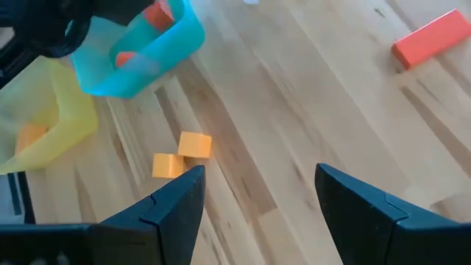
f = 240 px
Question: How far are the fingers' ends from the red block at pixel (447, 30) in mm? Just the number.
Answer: 259

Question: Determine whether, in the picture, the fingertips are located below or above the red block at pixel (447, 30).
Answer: below

